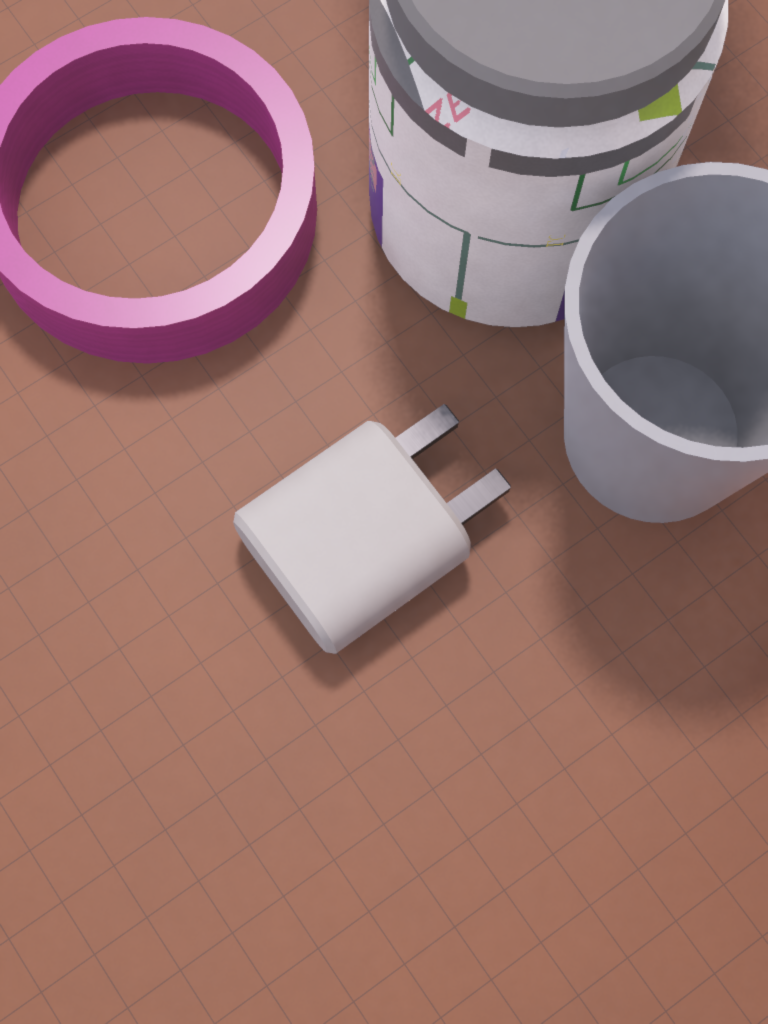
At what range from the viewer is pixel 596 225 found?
0.318m

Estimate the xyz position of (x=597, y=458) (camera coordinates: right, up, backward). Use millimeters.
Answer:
(51, 13, -350)

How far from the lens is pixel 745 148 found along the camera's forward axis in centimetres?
41.8

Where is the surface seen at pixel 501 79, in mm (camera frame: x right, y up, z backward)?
(24, 87, -293)

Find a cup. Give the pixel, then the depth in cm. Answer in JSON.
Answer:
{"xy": [670, 343], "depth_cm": 38.8}

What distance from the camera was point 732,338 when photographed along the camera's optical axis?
37.4 centimetres

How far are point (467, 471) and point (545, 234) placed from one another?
7.3 centimetres

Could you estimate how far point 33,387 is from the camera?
0.395 m

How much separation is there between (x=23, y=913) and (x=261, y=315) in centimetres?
16.6

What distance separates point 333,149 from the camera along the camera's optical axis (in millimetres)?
416

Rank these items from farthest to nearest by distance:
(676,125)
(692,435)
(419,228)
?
1. (692,435)
2. (419,228)
3. (676,125)

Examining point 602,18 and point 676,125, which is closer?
point 602,18

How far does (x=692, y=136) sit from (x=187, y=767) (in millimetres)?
227

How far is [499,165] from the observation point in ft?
1.037

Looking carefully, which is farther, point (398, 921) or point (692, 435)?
point (692, 435)

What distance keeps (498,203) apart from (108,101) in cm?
14.6

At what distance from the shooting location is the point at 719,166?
323 millimetres

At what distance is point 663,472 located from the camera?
326 mm
